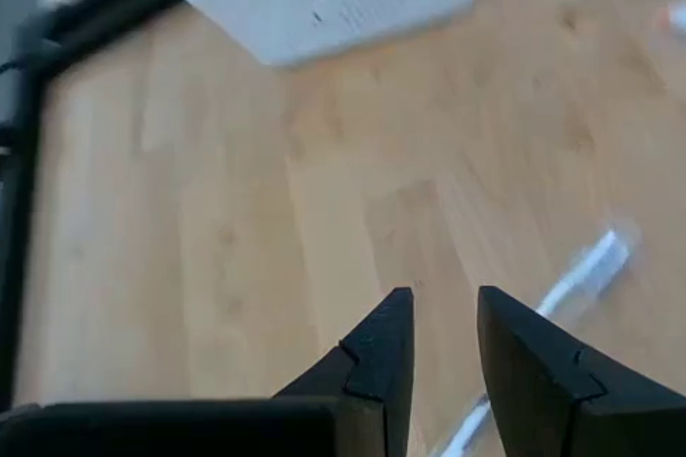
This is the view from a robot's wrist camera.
> How far the fingers are from the pale stick @ (573, 283)? Roughly is fine.
141 mm.
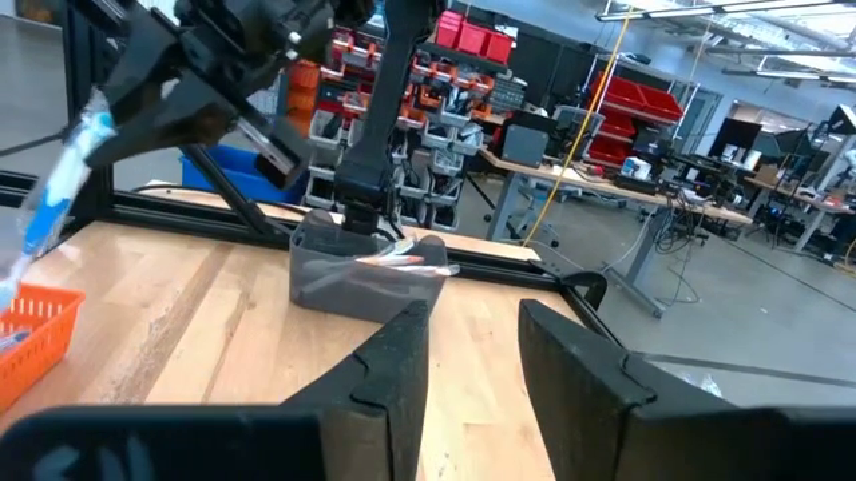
> How far the fingers are from the black bin @ (359, 277)? Roughly is fine.
426 mm.
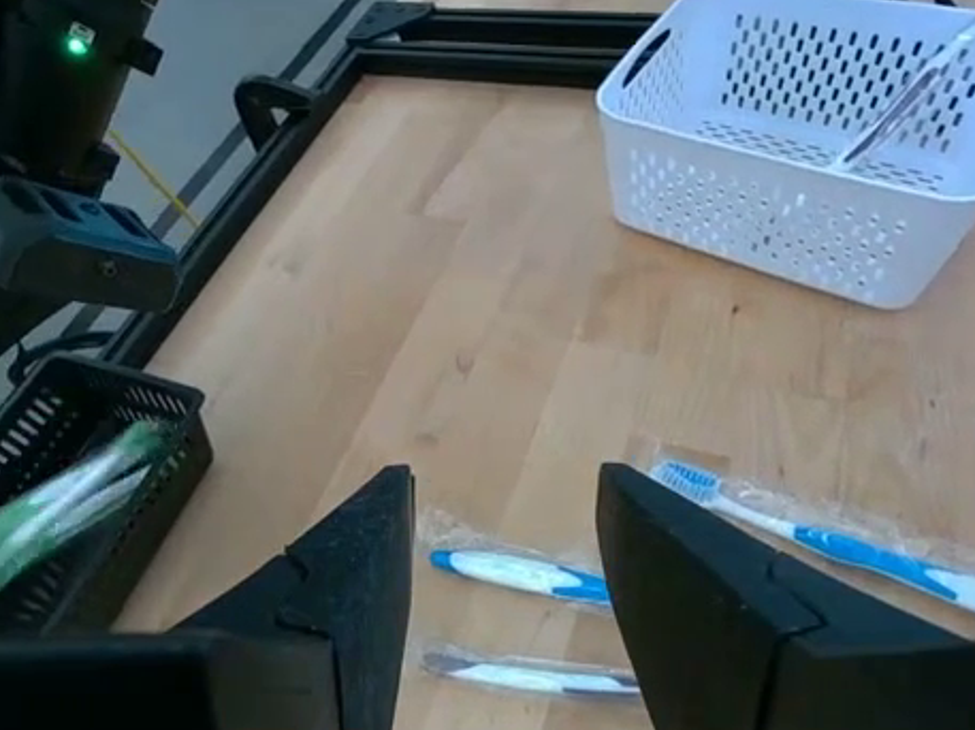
> How far the fingers are from the black basket @ (71, 479)? Roughly is fine.
322 mm.
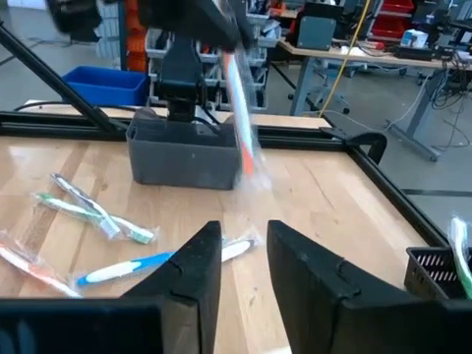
> How far the fingers are from the dark grey box @ (187, 156)? Roughly is fine.
383 mm.
